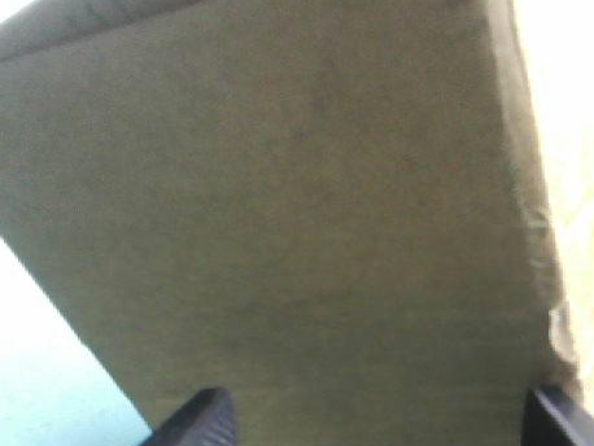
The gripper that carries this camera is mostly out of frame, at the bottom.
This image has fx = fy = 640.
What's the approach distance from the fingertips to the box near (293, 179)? 0.5 centimeters.
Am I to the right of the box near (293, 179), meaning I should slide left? Yes.
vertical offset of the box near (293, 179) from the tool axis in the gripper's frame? 4.7 centimeters up.
